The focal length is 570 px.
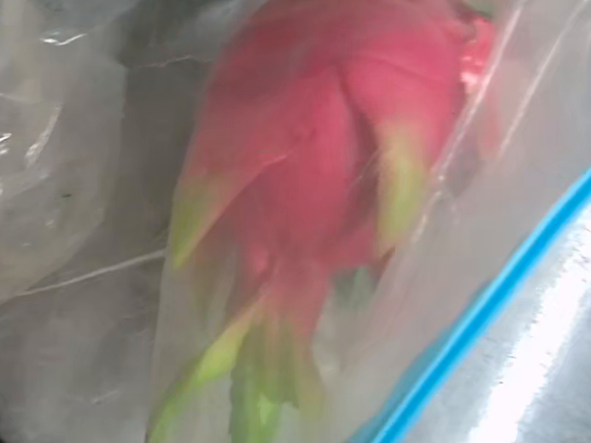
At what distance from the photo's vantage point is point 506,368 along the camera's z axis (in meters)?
0.359

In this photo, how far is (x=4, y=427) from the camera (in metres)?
0.325

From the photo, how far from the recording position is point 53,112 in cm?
22.4

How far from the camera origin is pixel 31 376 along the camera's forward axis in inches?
12.98

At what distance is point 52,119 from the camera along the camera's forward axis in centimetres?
22.2

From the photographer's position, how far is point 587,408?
361 mm

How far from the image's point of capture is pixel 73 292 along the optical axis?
1.110ft

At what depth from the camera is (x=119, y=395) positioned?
1.097ft

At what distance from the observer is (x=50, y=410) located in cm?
32.9

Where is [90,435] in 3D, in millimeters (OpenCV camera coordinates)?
(-120, 118, 330)
